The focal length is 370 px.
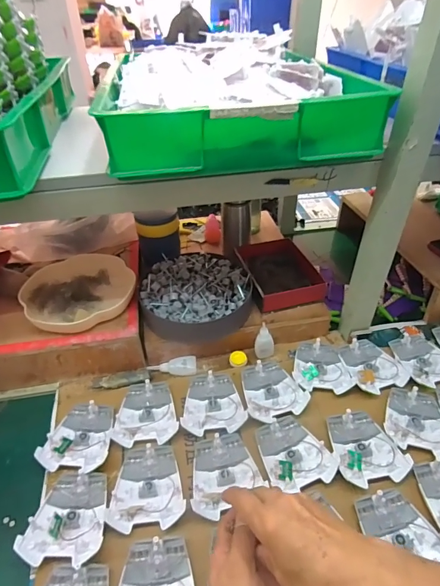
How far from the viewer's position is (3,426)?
0.605 meters

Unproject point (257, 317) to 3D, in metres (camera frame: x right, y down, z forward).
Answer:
(0.070, 0.045, 0.697)

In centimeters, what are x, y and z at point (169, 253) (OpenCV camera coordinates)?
(-11.1, -8.7, 82.3)

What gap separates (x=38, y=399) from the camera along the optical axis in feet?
2.099

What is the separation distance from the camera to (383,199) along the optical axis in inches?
21.31

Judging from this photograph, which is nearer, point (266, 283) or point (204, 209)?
point (266, 283)

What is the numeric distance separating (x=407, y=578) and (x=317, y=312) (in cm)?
45.1

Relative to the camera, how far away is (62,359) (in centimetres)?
63.7

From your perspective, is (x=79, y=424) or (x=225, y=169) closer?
(x=225, y=169)

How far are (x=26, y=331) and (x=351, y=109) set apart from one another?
604 millimetres

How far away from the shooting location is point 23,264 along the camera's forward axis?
0.775 meters

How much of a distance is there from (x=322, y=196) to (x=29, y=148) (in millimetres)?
946

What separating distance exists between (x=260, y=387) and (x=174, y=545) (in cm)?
26.2

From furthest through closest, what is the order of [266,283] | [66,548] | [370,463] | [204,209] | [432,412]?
[204,209], [266,283], [432,412], [370,463], [66,548]

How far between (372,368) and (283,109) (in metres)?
0.454

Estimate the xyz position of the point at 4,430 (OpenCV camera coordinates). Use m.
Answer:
(-0.347, 0.222, 0.599)

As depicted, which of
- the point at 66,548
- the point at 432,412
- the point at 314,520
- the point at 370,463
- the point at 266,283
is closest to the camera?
the point at 314,520

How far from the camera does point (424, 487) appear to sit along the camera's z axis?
1.654 ft

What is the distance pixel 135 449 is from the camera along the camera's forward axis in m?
0.550

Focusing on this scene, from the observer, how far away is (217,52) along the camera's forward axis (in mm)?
600

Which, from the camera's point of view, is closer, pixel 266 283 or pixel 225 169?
pixel 225 169

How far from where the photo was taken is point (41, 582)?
1.431 feet

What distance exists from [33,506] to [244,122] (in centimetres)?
58.0
